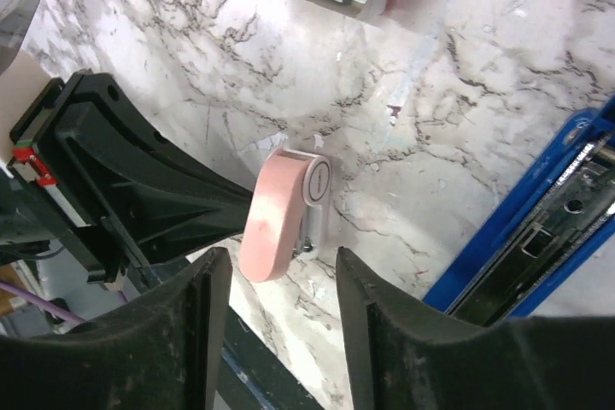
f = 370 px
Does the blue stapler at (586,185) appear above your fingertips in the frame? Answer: yes
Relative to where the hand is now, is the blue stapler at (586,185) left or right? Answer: right
